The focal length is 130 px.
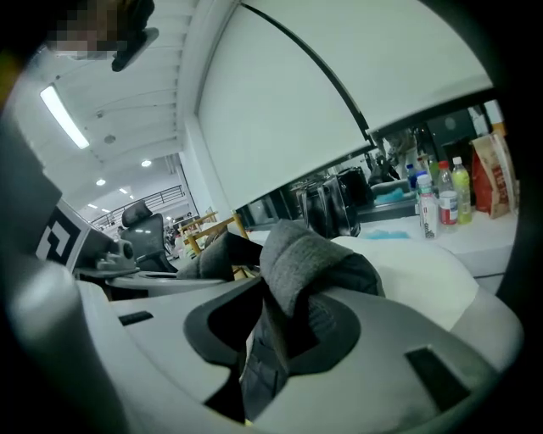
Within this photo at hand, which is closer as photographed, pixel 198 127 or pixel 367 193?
pixel 367 193

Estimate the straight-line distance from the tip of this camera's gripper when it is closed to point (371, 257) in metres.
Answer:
0.309

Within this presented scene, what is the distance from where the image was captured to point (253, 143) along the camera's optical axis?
0.893 meters

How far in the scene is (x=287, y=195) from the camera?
1.144 m

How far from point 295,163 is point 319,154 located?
0.512 feet

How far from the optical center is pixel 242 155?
3.485 ft

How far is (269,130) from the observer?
0.726m

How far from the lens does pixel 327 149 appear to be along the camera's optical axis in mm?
521

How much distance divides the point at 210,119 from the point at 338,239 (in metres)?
1.864

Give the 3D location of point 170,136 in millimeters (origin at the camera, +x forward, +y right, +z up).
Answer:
(2090, -2206, 1723)

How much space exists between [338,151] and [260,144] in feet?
1.814

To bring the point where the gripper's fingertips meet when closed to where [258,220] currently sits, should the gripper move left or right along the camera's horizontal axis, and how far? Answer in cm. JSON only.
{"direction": "left", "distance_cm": 20.9}

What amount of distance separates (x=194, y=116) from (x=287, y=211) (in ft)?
7.051

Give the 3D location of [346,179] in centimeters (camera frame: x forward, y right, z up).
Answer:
(79.9, 51.1, 25.5)

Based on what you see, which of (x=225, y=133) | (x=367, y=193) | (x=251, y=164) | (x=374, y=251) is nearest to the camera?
(x=374, y=251)

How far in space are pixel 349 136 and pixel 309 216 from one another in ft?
1.319

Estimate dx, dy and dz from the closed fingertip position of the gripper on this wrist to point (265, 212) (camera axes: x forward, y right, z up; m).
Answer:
(1.841, -0.107, 0.109)

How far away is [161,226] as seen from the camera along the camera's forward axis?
87.0 cm

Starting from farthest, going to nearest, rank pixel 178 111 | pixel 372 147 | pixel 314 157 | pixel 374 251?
pixel 178 111 → pixel 314 157 → pixel 372 147 → pixel 374 251

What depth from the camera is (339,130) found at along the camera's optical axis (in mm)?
446

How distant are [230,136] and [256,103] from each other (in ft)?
1.631

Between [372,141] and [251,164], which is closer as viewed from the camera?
[372,141]

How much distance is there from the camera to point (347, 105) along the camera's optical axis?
373mm

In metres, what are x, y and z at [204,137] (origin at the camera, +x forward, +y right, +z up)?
(1.642, -1.043, 1.194)

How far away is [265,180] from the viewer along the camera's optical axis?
947 millimetres

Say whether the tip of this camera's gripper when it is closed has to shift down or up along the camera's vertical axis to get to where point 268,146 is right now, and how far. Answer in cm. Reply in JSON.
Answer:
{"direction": "up", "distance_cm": 51.7}

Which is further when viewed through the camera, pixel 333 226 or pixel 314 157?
pixel 314 157
